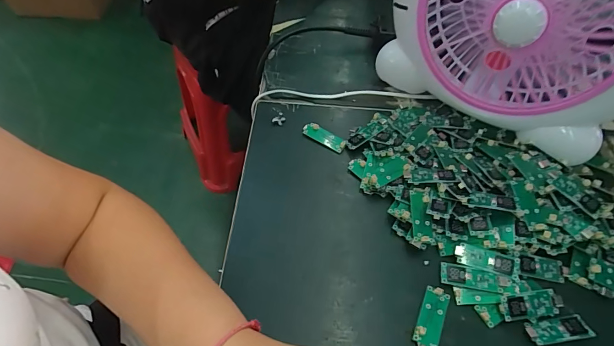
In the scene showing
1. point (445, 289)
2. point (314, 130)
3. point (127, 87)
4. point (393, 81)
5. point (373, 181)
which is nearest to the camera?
point (445, 289)

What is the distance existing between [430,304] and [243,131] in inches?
32.60

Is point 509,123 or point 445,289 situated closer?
point 445,289

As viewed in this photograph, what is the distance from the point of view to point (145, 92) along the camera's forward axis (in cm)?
167.6

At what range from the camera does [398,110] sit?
404mm

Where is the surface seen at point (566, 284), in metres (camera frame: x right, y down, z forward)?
(0.223, 0.095, 0.301)

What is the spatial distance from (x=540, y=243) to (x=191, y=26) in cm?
76.5

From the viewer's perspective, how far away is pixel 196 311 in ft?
0.70

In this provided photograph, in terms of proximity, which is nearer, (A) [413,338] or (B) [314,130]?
(A) [413,338]

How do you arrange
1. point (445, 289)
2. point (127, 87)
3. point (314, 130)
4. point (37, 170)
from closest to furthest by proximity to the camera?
point (37, 170) → point (445, 289) → point (314, 130) → point (127, 87)

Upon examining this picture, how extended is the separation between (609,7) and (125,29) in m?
1.81

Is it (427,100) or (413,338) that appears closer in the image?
(413,338)

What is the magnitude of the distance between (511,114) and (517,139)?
33 mm

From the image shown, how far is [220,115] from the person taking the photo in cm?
103.1

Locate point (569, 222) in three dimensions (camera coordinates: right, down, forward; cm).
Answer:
(22.8, 4.3, 30.5)

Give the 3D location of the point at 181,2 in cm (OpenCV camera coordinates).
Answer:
(-26.1, -35.2, 72.9)

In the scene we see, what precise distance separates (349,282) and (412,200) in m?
0.09

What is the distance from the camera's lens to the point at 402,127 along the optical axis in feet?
1.27

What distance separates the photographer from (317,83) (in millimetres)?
436

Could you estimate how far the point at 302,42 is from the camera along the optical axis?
0.48 metres

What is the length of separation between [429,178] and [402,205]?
1.50 inches

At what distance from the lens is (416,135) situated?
0.37m

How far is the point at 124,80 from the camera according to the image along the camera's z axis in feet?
5.63
